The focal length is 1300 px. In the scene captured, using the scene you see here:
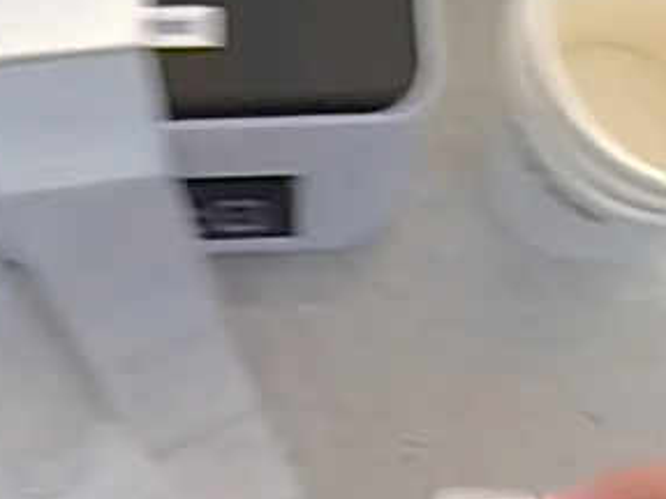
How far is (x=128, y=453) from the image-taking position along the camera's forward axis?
0.393 metres

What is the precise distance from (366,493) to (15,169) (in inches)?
6.45

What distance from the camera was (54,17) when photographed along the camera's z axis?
0.295m

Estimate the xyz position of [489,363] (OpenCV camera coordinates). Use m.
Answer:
(0.051, 0.038, 0.425)

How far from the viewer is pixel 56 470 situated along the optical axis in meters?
0.388

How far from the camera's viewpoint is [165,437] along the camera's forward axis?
0.395 meters

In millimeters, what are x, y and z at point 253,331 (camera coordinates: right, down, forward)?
(-25, 26, 406)

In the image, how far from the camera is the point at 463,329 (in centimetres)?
42.6

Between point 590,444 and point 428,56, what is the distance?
164 mm

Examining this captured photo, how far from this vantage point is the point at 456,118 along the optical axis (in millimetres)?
427

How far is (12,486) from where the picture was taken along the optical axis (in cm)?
38.5

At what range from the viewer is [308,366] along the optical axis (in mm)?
408

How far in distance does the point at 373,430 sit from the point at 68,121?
15.9cm

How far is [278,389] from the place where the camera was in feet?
1.332

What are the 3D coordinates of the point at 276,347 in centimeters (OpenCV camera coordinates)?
(-1.8, 3.1, 40.7)

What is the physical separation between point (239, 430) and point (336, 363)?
1.46 inches
